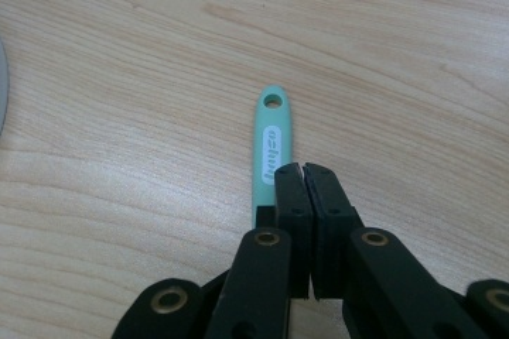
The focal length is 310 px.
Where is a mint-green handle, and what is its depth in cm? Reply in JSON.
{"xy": [272, 143], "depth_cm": 11.7}
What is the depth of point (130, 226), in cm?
11.7
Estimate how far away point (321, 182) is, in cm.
8.8
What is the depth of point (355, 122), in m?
0.130
